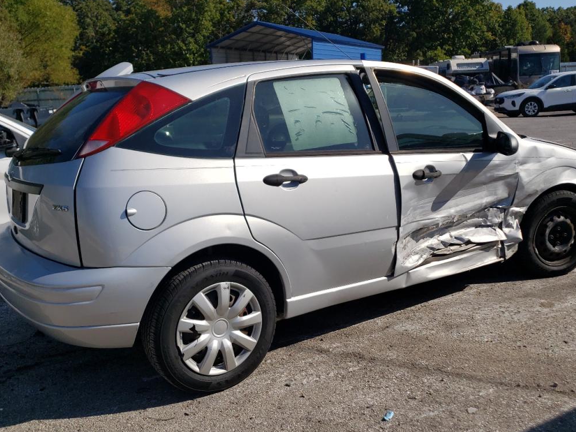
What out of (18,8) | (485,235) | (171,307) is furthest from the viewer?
(18,8)

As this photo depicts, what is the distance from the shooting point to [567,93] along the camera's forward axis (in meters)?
25.2

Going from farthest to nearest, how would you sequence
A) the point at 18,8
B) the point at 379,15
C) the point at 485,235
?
1. the point at 379,15
2. the point at 18,8
3. the point at 485,235

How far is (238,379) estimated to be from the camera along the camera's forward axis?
3543mm

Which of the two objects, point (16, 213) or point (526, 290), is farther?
point (526, 290)

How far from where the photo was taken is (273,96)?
12.3 ft

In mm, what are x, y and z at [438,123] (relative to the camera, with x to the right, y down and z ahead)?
(1056, -651, 4467)

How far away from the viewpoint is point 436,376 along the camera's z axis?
11.8 ft

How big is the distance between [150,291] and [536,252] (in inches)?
127

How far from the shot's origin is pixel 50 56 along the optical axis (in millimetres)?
45891

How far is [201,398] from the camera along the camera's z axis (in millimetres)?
3487

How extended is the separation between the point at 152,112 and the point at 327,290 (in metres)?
1.47

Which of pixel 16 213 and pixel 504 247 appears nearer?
pixel 16 213

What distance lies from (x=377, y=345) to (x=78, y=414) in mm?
1831

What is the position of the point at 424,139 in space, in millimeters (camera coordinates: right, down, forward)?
(928, -524, 4324)

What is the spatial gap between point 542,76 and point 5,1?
34.2 metres

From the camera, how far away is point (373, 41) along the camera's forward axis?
64594 millimetres

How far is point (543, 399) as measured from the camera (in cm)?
329

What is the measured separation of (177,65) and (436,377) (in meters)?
56.1

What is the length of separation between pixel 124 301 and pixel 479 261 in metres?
2.63

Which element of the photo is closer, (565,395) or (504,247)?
(565,395)

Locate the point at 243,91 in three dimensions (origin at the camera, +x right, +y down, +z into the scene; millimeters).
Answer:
(-253, -711, 3628)

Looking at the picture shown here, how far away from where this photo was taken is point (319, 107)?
12.8ft
